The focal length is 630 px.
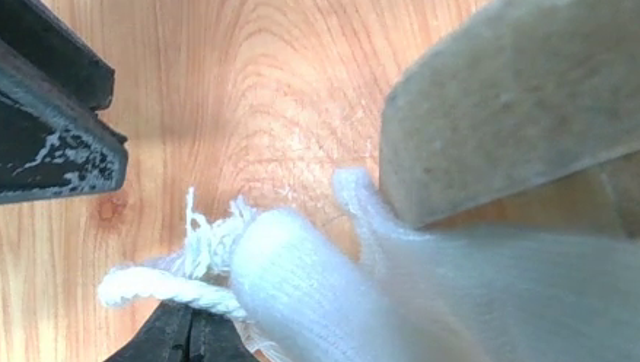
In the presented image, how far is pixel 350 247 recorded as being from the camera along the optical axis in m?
0.18

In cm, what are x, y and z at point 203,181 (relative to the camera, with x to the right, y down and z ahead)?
(-3.6, 0.0, 18.7)

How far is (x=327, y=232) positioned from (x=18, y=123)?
9.6cm

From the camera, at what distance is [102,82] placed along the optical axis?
0.486 feet

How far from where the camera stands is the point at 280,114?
0.19m

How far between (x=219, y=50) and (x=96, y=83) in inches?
2.07

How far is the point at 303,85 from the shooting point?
18.8cm

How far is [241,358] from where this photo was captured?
0.321 ft

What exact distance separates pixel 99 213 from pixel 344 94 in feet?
0.27

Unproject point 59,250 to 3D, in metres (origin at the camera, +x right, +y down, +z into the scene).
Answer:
(-0.083, 0.022, 0.189)

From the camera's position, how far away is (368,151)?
0.18 metres

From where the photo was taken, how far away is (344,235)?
0.599 feet

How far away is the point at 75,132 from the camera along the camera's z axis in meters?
0.12

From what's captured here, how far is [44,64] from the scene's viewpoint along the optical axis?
13.6 cm

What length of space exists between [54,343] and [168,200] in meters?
0.06

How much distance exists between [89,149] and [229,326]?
46 millimetres

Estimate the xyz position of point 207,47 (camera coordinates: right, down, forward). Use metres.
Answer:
(-0.035, -0.041, 0.192)

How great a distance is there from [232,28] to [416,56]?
0.06 meters
